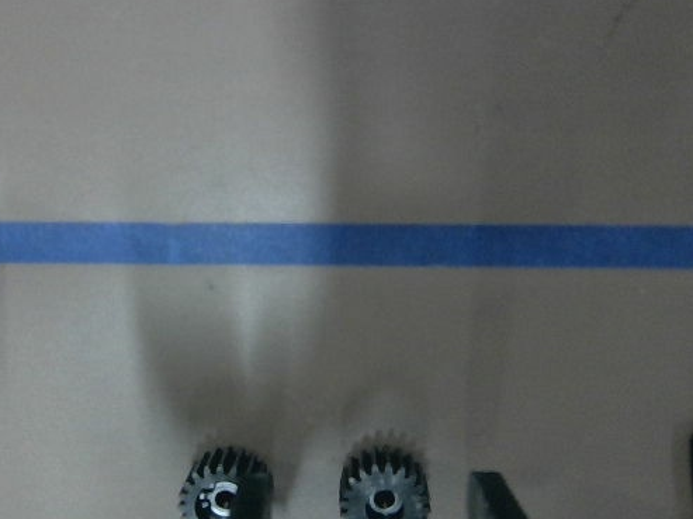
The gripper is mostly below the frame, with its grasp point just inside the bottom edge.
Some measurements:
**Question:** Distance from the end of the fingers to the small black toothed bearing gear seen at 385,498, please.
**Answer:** The fingertips are 0.005 meters from the small black toothed bearing gear seen at 385,498.

